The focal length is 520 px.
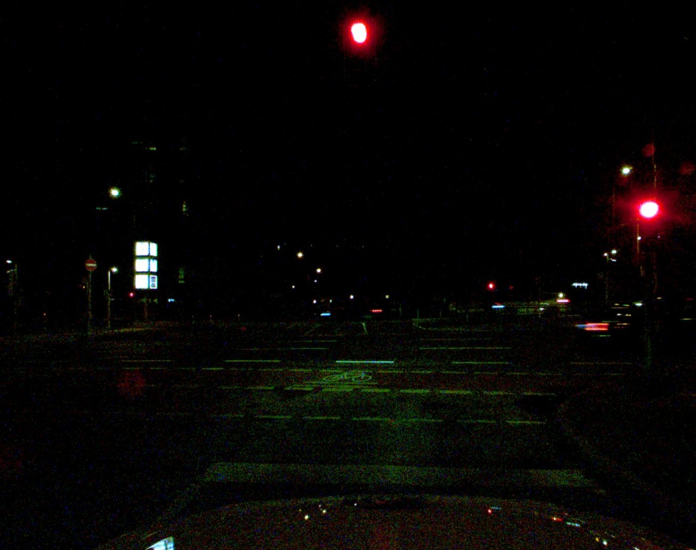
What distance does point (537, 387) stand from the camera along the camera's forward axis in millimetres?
9283

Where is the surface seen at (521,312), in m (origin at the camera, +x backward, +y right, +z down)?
(-31.93, 10.84, 2.35)

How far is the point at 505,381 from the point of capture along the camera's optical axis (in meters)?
9.89

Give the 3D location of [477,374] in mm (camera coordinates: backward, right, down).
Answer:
(-10828, 2743, 2094)

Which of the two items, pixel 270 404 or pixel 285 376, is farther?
pixel 285 376

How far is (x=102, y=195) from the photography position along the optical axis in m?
62.4

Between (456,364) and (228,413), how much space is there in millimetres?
6949

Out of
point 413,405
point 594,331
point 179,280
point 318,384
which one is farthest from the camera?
point 179,280

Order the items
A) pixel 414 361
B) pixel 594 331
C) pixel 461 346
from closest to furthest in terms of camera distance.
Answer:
pixel 414 361, pixel 594 331, pixel 461 346

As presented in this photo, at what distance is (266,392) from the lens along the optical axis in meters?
8.89

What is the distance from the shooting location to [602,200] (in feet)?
162

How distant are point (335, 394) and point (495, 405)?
8.68 feet

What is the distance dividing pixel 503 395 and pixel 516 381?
150cm

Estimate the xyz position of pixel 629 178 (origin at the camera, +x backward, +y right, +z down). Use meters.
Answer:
(-48.22, 26.58, -8.95)

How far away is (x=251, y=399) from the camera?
27.1 ft

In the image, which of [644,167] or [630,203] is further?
[630,203]

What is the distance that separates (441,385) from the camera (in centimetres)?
950

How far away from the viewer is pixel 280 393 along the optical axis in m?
8.80

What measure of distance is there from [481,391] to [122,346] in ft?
55.3

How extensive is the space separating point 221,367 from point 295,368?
181cm

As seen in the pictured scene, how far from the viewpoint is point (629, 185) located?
4865cm

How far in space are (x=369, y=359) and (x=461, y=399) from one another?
19.0 feet

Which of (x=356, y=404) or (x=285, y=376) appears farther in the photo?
(x=285, y=376)
